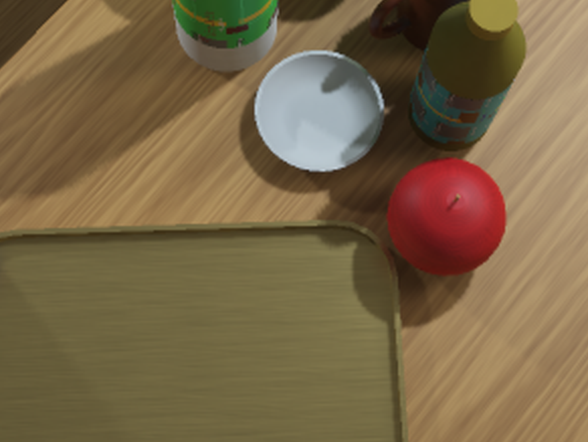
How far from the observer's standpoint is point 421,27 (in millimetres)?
840

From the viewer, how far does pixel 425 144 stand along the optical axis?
33.41 inches

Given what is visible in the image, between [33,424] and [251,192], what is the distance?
224 millimetres

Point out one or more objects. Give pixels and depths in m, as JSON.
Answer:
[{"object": "tray", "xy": [176, 440], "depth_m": 0.778}]

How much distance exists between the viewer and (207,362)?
2.605ft

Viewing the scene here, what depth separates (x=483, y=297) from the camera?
81.7 cm

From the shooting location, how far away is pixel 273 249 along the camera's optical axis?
81.9cm

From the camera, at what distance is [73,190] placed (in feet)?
2.722

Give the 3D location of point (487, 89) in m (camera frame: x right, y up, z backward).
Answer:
(0.125, 0.085, -0.739)

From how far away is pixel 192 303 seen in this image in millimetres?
805

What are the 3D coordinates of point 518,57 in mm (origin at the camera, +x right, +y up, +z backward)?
(144, 105, -736)

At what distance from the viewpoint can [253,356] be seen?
0.796 meters
